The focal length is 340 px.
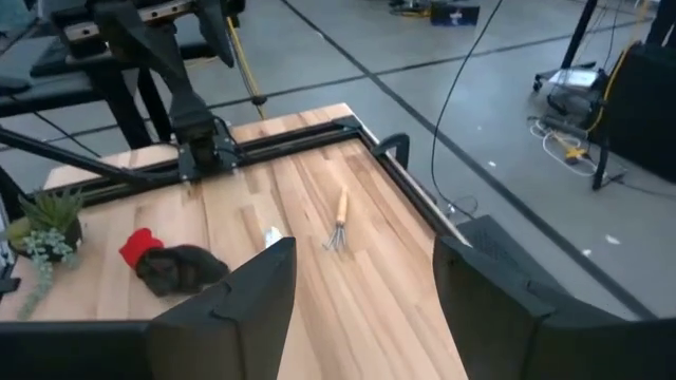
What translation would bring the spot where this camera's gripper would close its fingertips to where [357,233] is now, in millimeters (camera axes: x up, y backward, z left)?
(-58, -521, -30)

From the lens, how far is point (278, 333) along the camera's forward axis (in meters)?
0.08

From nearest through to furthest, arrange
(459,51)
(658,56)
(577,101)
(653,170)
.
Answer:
(658,56) → (653,170) → (577,101) → (459,51)

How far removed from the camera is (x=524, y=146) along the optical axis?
2.26 m

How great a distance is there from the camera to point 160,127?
5.206 ft

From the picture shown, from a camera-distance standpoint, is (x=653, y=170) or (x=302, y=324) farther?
(x=653, y=170)

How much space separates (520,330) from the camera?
0.07 m

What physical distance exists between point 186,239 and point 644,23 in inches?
181.79

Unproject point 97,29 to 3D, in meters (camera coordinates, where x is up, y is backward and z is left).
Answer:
(0.145, -0.300, 0.211)

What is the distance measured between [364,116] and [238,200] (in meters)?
2.05

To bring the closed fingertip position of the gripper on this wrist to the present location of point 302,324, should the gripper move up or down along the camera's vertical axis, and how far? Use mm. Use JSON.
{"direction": "down", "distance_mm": 177}

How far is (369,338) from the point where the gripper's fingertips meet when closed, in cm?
42.3

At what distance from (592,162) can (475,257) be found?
2526mm

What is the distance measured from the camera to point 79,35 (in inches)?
11.60

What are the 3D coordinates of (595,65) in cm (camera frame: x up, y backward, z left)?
(106.7, -285.3, -219.5)

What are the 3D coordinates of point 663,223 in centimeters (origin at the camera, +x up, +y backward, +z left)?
(-15.7, -171.9, -167.0)

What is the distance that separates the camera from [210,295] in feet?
0.22

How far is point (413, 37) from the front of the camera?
151.25 inches

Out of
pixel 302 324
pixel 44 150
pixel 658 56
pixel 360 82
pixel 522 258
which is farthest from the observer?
pixel 360 82

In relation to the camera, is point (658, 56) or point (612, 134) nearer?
point (658, 56)

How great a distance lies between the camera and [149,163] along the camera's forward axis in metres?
0.81

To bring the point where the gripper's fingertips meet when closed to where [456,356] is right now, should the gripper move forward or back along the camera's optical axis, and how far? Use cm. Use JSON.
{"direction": "forward", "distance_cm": 35.3}

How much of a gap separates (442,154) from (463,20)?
2.71 metres

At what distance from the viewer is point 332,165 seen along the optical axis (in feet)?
2.58

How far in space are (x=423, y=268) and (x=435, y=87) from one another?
268.0cm

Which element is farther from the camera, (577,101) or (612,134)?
(577,101)

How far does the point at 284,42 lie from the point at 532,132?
9.251 ft
